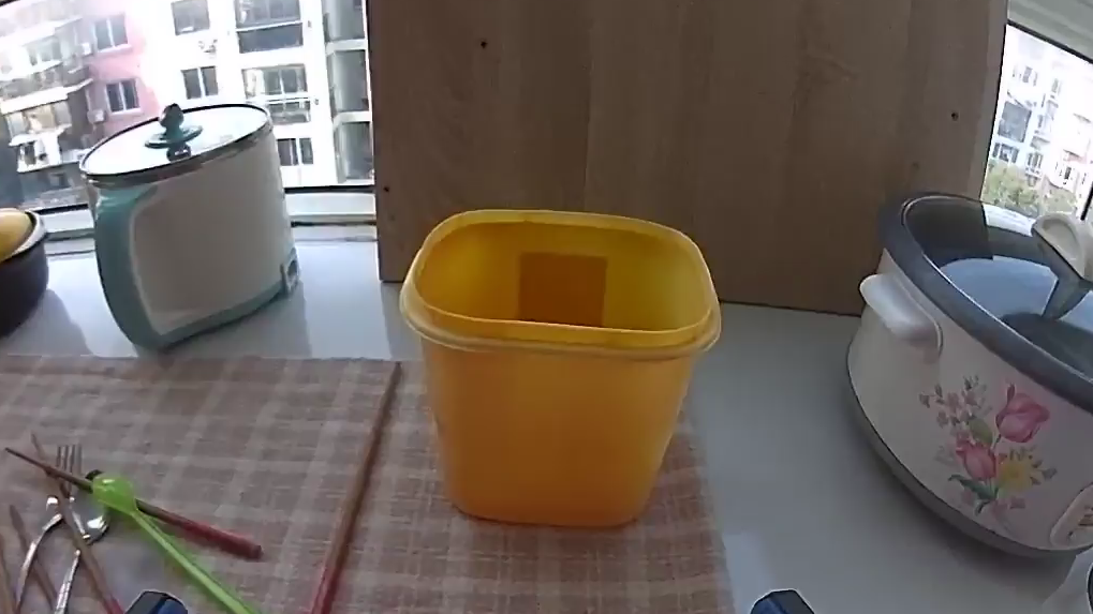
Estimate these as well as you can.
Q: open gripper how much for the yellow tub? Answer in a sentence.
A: Width-wise, the yellow tub comes in at 0.120 m.
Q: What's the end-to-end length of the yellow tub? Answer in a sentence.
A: Measured along its longest side, the yellow tub is about 0.172 m.
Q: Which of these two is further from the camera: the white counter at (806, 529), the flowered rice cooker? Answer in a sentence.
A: Between the flowered rice cooker and the white counter, the one that lies farther from the camera is the white counter.
